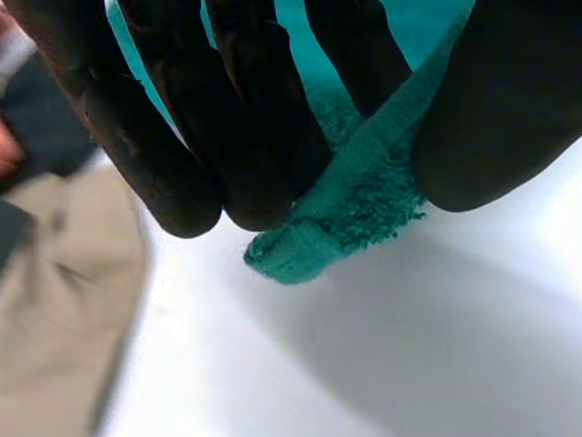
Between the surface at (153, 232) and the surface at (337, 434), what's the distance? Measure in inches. 5.8 inches.
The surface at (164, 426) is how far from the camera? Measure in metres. 0.239 metres.
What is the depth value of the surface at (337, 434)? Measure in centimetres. 20.9 centimetres.
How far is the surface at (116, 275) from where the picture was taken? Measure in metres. 0.294 metres.
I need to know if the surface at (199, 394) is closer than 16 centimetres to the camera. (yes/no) No.
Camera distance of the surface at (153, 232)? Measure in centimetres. 29.6 centimetres.
